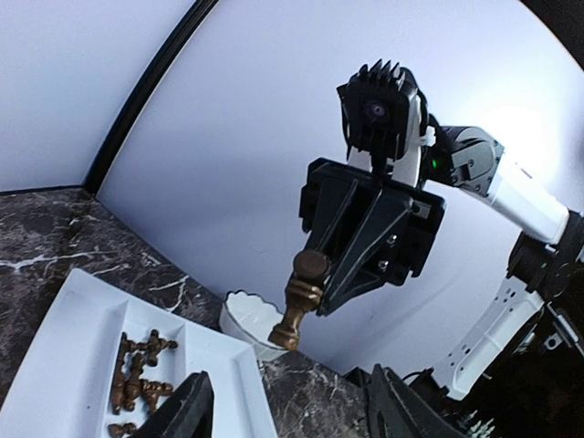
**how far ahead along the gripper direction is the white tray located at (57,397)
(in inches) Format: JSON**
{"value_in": 2.1}

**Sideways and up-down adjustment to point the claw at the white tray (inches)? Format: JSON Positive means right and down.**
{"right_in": -8.1, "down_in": 5.5}

